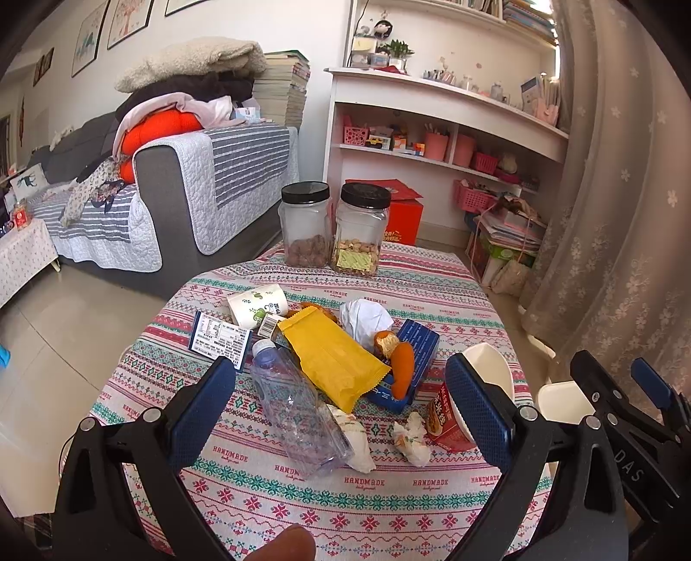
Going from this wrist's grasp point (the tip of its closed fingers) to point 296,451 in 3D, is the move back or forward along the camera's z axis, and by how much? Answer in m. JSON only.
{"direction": "forward", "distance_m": 0.090}

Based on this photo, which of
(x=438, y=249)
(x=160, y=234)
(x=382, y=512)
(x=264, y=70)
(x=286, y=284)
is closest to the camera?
(x=382, y=512)

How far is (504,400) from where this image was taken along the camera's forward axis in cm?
7.1

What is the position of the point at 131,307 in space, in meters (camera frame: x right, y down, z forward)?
(-0.715, 0.076, 0.704)

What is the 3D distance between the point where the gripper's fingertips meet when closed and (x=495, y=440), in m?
0.085

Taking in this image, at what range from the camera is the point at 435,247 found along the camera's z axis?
1.315 metres

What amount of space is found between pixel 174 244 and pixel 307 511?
0.649 meters

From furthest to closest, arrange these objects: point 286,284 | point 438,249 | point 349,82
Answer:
1. point 438,249
2. point 349,82
3. point 286,284

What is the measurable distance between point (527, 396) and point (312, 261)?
45.9cm

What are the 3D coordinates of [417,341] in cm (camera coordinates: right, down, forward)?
(10.2, 7.5, 33.8)

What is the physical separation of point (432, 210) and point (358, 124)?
58.2 centimetres

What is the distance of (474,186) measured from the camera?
1117mm

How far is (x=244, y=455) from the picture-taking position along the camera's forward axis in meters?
0.224

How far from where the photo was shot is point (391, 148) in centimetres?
102.5

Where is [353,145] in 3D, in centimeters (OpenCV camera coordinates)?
(5.3, -60.1, 102.7)

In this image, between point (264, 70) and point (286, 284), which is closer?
point (286, 284)

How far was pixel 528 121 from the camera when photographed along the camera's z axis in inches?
23.96

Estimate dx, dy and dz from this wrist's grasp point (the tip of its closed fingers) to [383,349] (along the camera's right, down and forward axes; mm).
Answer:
(53, 43, 184)

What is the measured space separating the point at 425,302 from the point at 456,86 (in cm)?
104.9

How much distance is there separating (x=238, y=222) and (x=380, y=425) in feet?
2.259

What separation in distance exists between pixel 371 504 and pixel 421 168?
1.314 m

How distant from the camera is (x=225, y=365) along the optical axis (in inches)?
3.85

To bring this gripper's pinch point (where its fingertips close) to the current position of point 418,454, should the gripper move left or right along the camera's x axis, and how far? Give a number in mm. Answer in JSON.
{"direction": "right", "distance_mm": 80}

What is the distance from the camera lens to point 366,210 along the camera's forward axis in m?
0.442

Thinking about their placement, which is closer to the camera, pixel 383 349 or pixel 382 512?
pixel 382 512

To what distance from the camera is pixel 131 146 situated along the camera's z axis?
0.527 metres

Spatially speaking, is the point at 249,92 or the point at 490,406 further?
the point at 249,92
